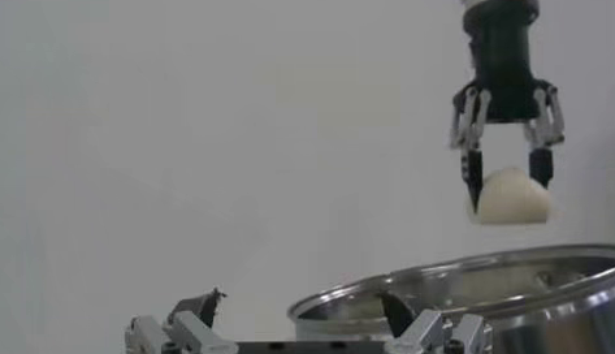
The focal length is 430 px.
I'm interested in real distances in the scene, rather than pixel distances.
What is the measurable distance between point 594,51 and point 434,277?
64.8 centimetres

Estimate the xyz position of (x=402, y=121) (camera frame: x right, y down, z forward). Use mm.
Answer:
(165, -96, 770)

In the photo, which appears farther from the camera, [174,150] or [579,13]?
[579,13]

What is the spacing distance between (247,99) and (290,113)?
0.249 feet

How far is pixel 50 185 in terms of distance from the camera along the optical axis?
2.100ft

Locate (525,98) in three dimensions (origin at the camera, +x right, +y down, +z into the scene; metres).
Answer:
(0.194, -0.070, 0.398)

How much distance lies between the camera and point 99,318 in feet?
2.076

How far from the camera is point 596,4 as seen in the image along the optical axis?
34.73 inches

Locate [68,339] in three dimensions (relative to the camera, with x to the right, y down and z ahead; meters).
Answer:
(-0.370, 0.249, 0.620)

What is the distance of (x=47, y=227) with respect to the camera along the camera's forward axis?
633 millimetres

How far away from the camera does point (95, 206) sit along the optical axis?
0.651 meters

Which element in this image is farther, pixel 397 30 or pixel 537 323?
pixel 397 30

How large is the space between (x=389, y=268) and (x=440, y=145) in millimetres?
237

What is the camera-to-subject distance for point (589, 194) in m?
0.832

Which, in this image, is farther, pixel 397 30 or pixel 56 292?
pixel 397 30

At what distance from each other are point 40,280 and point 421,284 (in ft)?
1.832

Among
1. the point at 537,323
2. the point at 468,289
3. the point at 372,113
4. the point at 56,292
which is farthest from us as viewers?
the point at 372,113

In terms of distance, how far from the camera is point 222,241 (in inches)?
26.93

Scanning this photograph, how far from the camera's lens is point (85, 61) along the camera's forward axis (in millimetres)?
673

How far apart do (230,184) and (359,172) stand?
22.0cm

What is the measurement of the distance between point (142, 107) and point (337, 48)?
34.6 centimetres

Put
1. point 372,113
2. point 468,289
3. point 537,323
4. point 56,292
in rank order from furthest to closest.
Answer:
1. point 372,113
2. point 56,292
3. point 468,289
4. point 537,323

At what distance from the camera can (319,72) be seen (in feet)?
2.464
